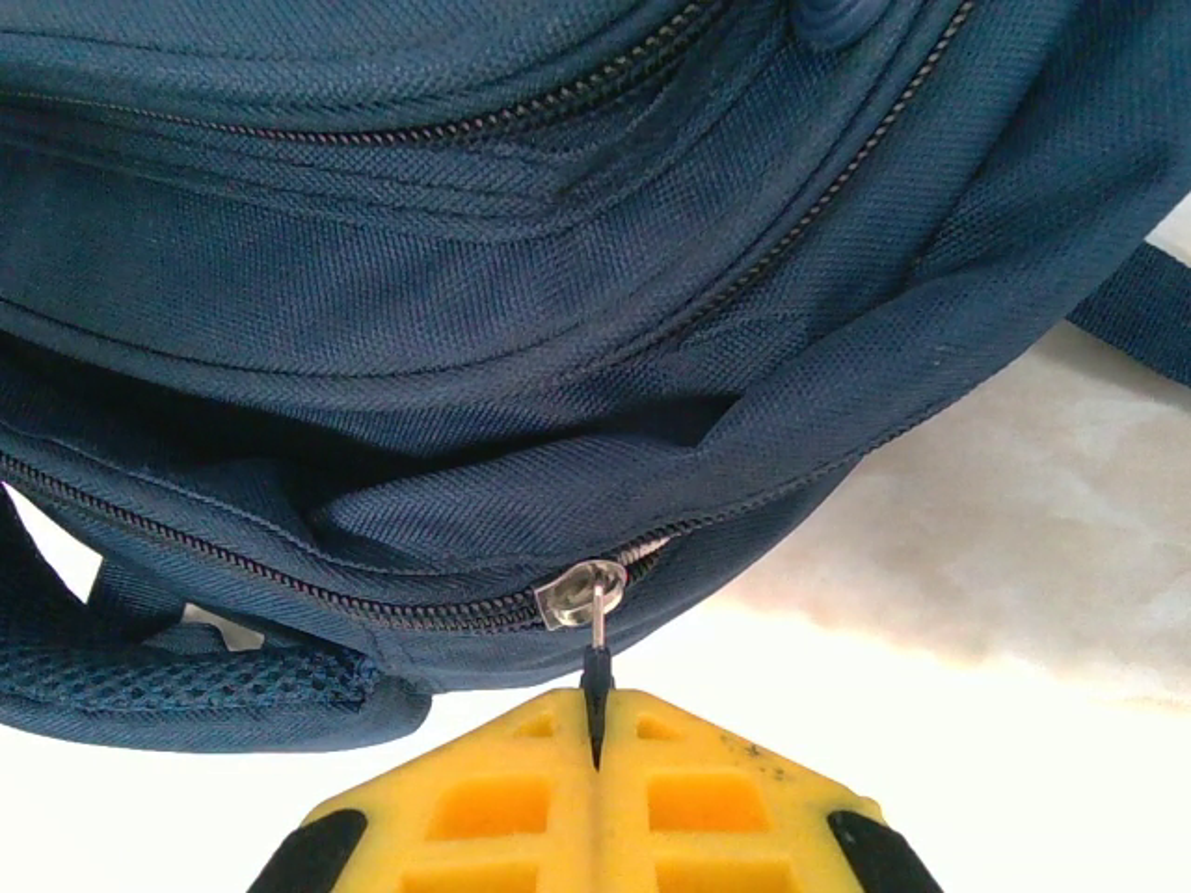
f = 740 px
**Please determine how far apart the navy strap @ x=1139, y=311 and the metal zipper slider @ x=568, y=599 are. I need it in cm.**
About 13.5 centimeters.

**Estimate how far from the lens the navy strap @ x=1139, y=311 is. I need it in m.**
About 0.150 meters.

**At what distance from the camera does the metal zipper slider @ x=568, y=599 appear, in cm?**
About 10.5 centimeters.

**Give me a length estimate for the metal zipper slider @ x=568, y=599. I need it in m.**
About 0.014 meters.

